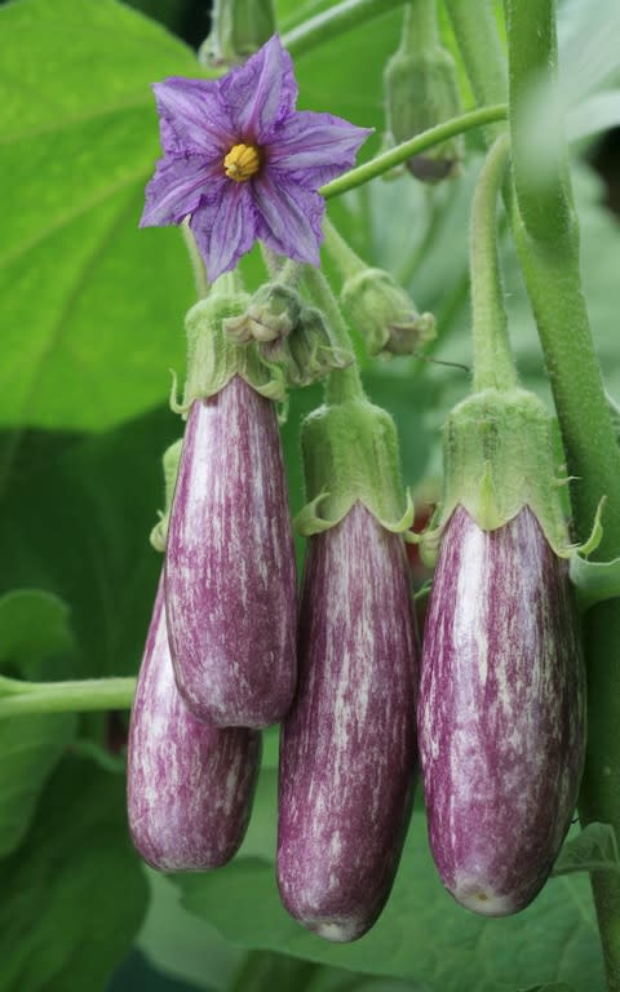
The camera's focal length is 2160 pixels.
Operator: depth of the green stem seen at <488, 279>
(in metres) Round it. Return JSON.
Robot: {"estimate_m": 0.45}
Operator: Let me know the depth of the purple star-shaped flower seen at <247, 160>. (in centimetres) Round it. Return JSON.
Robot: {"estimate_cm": 43}
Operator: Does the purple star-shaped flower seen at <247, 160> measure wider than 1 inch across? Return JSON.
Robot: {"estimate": true}
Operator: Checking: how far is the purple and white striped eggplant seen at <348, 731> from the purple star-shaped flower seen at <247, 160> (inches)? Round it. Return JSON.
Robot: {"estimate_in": 5}
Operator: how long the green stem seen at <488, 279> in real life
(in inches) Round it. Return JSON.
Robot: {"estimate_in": 2}
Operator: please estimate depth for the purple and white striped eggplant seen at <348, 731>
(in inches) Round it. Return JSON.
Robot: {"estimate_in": 17}
